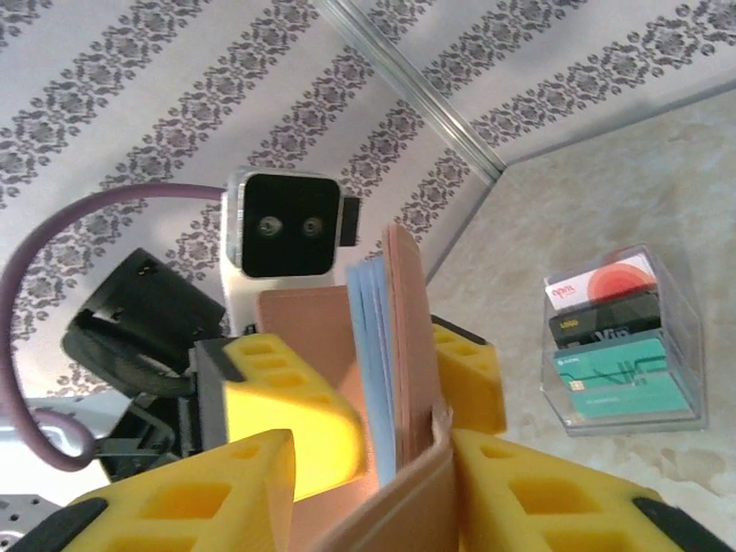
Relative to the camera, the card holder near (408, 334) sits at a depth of 4.0 inches.
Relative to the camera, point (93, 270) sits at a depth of 26.3 inches.
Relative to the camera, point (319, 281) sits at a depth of 7.8 inches.
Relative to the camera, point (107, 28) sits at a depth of 26.5 inches.
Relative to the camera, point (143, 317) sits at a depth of 8.8 inches.
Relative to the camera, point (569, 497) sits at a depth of 2.7 inches.
